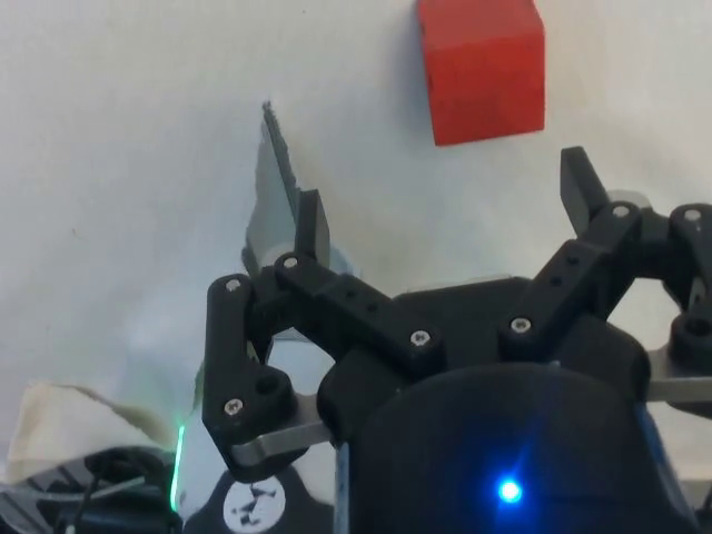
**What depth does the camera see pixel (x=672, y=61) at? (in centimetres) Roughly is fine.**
Roughly 33 centimetres from the viewpoint.

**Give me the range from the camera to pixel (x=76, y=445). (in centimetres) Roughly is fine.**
Roughly 57 centimetres.

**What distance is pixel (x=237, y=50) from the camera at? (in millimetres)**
It's about 332 millimetres away.

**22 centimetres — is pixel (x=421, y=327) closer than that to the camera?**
yep

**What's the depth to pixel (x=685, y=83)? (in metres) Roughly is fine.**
I'd say 0.34 metres.

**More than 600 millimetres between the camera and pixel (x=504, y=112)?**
nope

